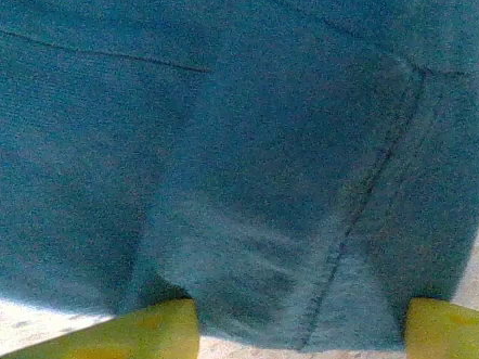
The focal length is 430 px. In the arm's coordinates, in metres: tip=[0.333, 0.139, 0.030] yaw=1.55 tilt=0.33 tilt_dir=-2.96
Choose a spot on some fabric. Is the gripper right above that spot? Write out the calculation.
Fabric: at (224, 104)
Spot straight below the gripper: (304, 297)
Error right in the picture ≈ -0.018 m
Error up in the picture ≈ 0.048 m
Picture right, in the arm's axes = (cos(yaw), sin(yaw)) = (cos(1.55), sin(1.55)) = (0.021, 1.000)
Picture up, in the arm's axes = (-sin(yaw), cos(yaw)) = (-1.000, 0.021)
Move = error right × picture right + error up × picture up = -0.018 × (0.021, 1.000) + 0.048 × (-1.000, 0.021) = (-0.048, -0.017) m
Target = tip + move = (0.333, 0.139) + (-0.048, -0.017) = (0.285, 0.122) m
Length of the move = √((-0.048)² + (-0.017)²) = 0.051 m
Lined up (within 0.02 m)? 0.051 ≥ 0.02, so no
